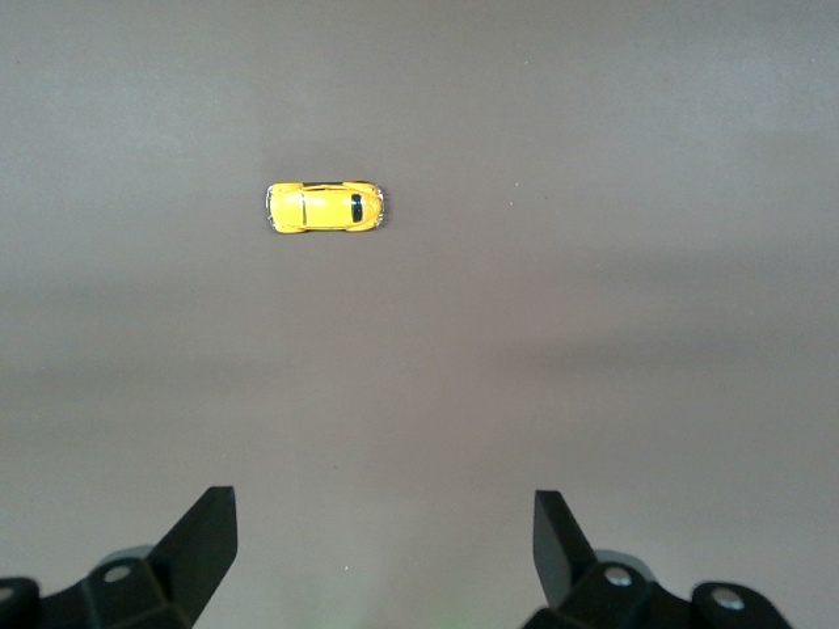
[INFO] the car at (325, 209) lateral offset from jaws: Left: 3 in.
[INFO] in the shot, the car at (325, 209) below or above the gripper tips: Above.
